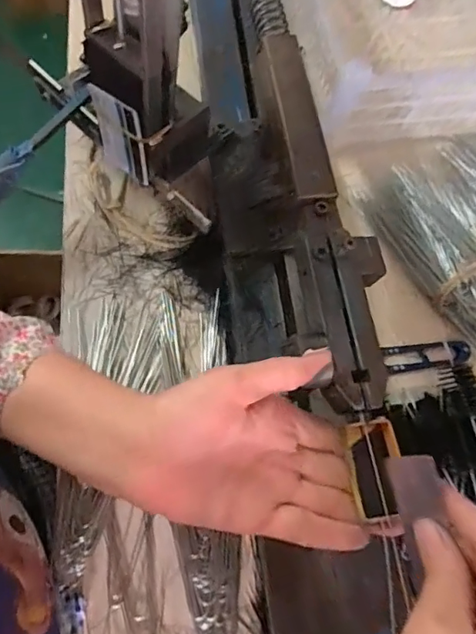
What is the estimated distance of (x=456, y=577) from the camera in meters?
0.244

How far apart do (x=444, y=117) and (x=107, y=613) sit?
0.573 metres

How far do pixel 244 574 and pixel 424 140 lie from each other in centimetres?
48.6

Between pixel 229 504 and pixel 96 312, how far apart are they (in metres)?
0.243

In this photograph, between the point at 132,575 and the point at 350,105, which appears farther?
the point at 350,105

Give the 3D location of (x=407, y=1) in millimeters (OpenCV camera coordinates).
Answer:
(217, -414, 619)

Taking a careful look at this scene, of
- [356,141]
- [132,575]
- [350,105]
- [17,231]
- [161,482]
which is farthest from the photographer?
[17,231]

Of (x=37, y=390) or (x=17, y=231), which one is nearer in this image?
(x=37, y=390)

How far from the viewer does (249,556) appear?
41.9 cm

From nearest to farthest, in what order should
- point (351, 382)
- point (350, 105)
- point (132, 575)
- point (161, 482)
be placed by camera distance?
point (161, 482) → point (351, 382) → point (132, 575) → point (350, 105)

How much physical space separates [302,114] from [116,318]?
0.811 ft

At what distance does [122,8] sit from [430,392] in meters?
0.408

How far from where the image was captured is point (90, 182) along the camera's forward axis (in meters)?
0.496

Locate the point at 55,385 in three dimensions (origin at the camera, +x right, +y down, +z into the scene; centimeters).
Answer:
(-11.3, 4.0, 29.0)

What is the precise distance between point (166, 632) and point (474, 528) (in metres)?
0.260

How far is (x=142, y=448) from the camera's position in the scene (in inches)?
10.60

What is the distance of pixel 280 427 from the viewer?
0.290 meters

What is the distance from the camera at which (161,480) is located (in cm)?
27.4

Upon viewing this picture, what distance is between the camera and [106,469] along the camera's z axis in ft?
0.897

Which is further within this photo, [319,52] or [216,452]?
[319,52]

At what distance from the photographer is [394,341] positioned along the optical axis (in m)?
0.491

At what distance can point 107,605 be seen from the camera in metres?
0.388

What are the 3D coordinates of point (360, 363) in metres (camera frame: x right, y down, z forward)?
(0.073, 0.026, 0.313)
